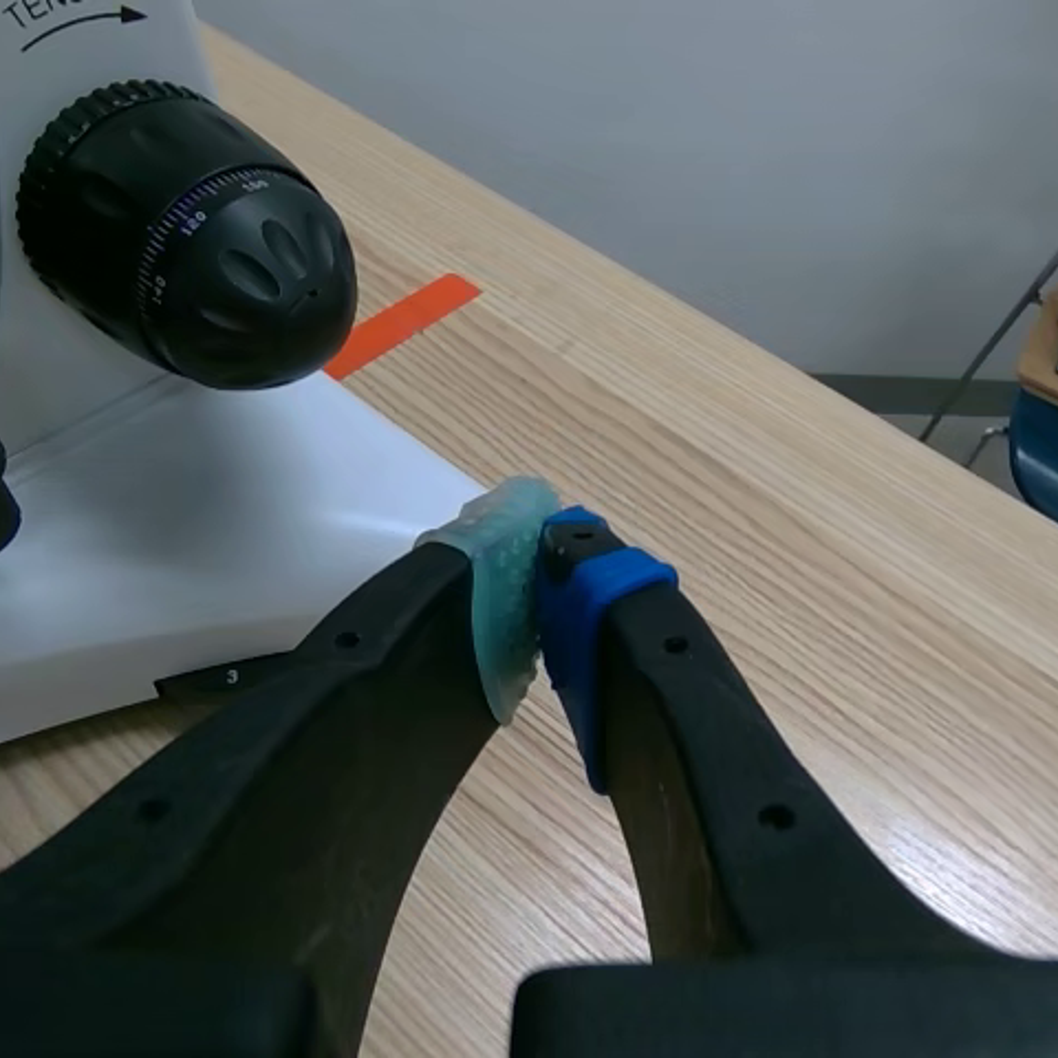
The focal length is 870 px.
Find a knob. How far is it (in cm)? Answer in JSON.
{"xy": [234, 245], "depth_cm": 16.4}
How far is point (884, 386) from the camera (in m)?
1.367
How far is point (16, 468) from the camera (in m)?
0.211
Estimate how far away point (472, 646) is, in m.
0.110
